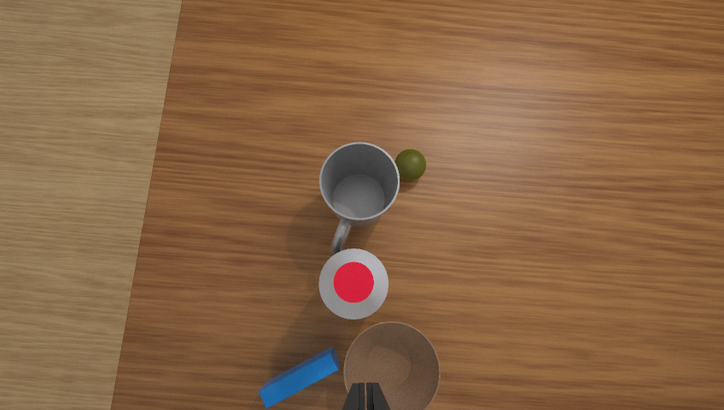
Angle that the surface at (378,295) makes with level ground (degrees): 63
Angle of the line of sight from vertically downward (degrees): 11
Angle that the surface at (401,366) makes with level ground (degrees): 0
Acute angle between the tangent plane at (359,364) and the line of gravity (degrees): 35
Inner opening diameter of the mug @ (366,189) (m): 0.074
